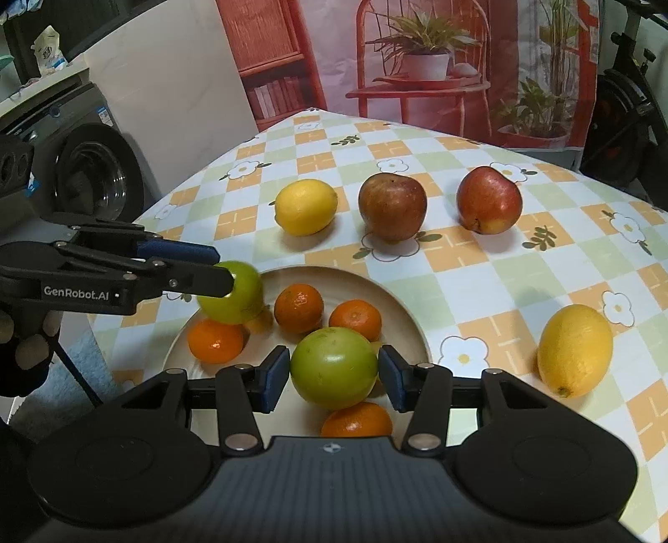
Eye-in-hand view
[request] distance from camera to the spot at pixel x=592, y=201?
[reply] I'd say 285mm.
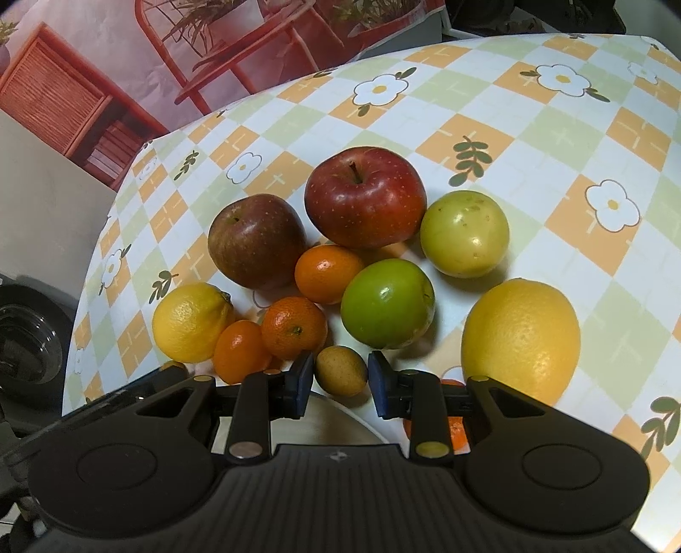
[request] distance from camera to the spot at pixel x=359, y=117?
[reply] I'd say 263mm.
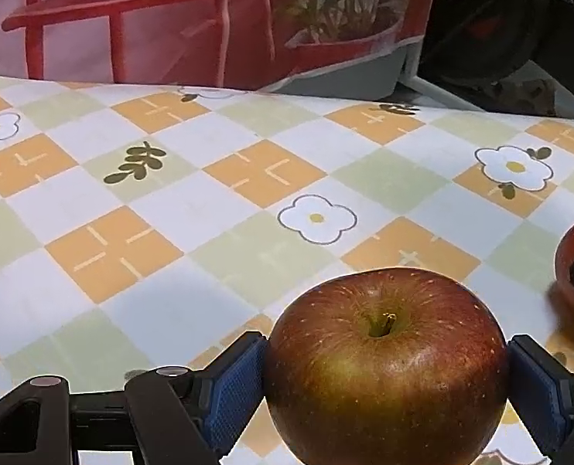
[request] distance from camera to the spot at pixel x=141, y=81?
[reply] I'd say 838mm.
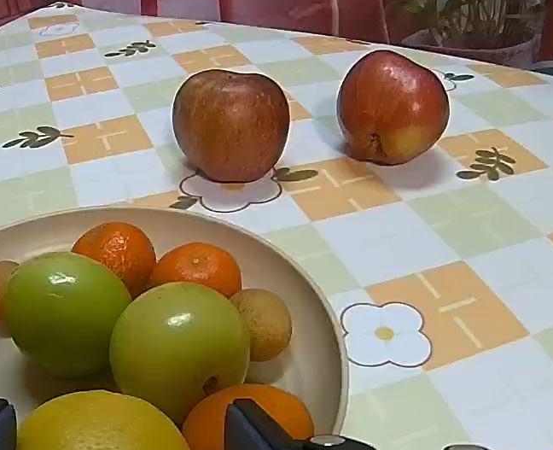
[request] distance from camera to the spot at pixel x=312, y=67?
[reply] I'd say 506mm.
